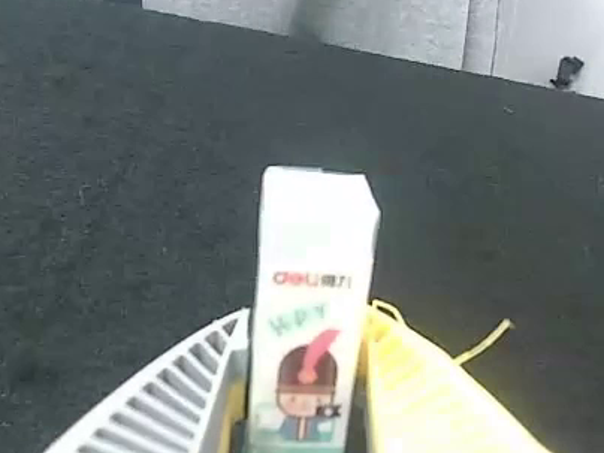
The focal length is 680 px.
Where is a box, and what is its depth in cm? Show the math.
Location: (295, 392)
Edges: (251, 343), (357, 352)
Apparent size = √((357 − 251)² + (352 − 343)²) = 106 px
Actual size ≈ 1.8 cm
Depth = focal length × actual size ÷ apparent size = 680 × 1.8 ÷ 106 = 11.5 cm
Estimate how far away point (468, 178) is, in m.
0.360
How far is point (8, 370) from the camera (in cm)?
23.0
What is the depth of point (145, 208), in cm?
30.0
